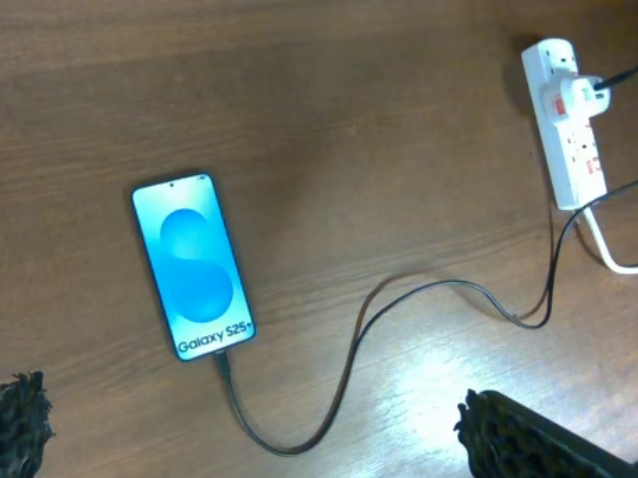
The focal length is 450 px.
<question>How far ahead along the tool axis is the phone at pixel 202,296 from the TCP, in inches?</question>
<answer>10.8 in</answer>
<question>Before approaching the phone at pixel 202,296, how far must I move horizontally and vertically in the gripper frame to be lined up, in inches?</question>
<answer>2.1 in left / 5.6 in down</answer>
